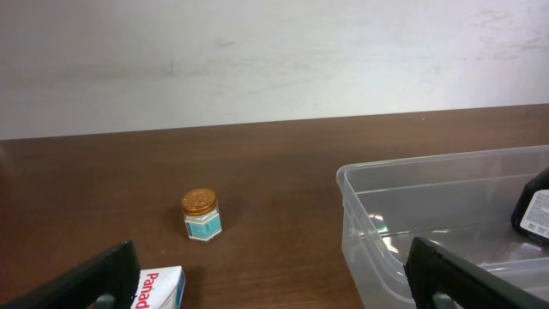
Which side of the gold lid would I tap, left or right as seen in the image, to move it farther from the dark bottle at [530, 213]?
right
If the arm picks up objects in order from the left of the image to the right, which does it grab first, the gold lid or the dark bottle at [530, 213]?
the gold lid
